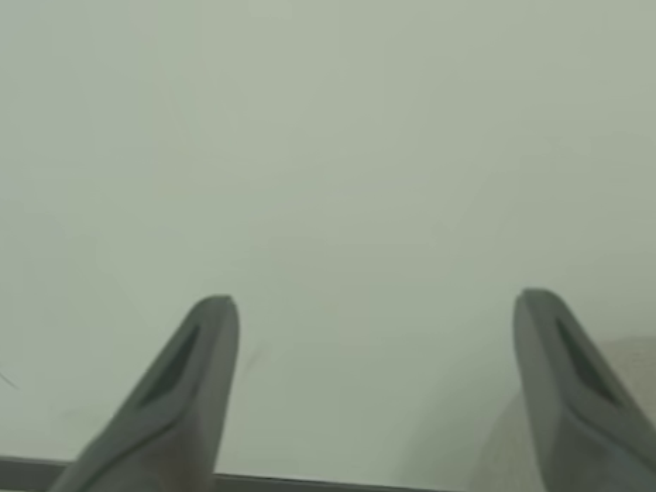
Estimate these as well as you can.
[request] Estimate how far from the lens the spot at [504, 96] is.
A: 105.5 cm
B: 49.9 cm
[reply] B
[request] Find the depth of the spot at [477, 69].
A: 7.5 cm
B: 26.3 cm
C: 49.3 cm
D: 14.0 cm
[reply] C
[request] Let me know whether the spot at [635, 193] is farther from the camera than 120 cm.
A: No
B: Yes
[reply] A
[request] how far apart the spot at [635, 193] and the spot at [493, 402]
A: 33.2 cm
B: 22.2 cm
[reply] B
